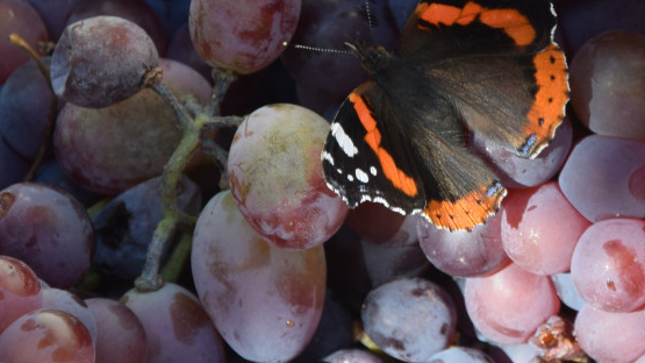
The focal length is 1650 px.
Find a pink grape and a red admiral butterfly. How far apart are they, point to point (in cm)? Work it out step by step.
Pink grape: pixel (256, 285), depth ≈ 27.6 cm
Red admiral butterfly: pixel (454, 90), depth ≈ 28.2 cm
Difference across the image ≈ 4.7 cm
Depth difference = 28.2 − 27.6 = 0.6 cm
Total distance = √(difference across the image² + depth difference²) = √(4.7² + 0.6²) = 4.7 cm
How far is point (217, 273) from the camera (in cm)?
27.9
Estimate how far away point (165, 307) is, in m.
0.282
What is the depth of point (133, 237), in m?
0.294
